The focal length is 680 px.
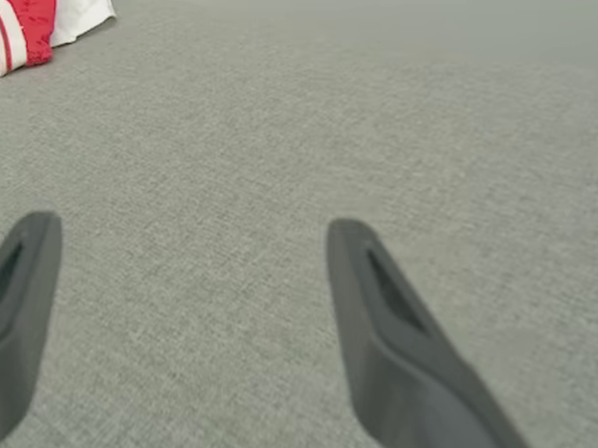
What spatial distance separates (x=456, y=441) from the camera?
0.241 ft

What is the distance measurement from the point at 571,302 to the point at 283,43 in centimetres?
25.5

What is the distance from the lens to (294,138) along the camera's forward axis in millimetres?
308

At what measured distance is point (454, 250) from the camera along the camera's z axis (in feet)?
0.798

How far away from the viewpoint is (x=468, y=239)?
0.813 feet

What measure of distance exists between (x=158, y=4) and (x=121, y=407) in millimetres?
377

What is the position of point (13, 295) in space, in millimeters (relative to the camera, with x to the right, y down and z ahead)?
(-37, 9, 83)

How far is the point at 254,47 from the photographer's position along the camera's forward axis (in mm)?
408

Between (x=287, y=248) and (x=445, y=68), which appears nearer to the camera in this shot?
(x=287, y=248)

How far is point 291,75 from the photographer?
36.9cm

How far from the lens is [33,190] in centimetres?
28.6

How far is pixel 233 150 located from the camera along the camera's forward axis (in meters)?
0.302

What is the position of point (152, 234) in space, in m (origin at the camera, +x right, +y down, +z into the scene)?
(-0.056, 0.004, 0.257)

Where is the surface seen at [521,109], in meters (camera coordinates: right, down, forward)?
(0.101, -0.054, 0.328)

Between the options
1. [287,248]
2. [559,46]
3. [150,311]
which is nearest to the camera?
[150,311]

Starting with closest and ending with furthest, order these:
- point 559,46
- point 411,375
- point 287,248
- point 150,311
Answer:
point 411,375
point 150,311
point 287,248
point 559,46

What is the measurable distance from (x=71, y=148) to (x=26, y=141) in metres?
0.029

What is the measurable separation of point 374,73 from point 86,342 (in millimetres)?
222

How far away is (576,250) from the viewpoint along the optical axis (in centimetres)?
24.1

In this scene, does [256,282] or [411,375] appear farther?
[256,282]

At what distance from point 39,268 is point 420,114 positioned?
0.845ft

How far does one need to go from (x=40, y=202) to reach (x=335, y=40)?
222mm
